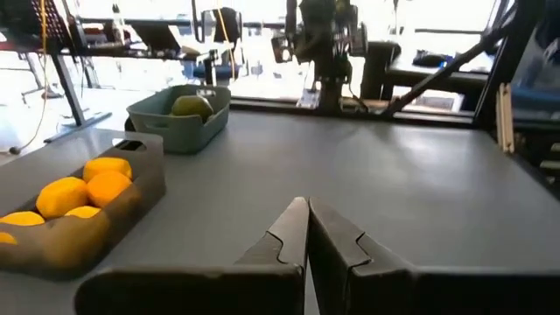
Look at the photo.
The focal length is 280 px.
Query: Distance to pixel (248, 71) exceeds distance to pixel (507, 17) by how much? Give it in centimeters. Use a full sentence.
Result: The camera's distance to pixel (248, 71) is greater than its distance to pixel (507, 17) by 257.3cm.
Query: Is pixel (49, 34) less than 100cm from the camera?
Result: Nope
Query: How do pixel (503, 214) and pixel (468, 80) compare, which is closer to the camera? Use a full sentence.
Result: Looking at pixel (503, 214) and pixel (468, 80), the camera sits closer to pixel (503, 214).
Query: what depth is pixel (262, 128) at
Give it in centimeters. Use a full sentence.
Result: The estimated depth of pixel (262, 128) from the camera is 63.2cm.
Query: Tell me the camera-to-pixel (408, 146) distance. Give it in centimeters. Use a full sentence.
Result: Along the camera's viewing axis, pixel (408, 146) is 56.5cm out.
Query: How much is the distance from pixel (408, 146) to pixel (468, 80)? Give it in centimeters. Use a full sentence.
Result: Pixel (468, 80) lies at a distance from pixel (408, 146) of about 44.4cm.
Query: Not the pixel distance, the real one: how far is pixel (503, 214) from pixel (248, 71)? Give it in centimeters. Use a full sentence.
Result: Going straight from pixel (503, 214) to pixel (248, 71) covers 300.7cm.
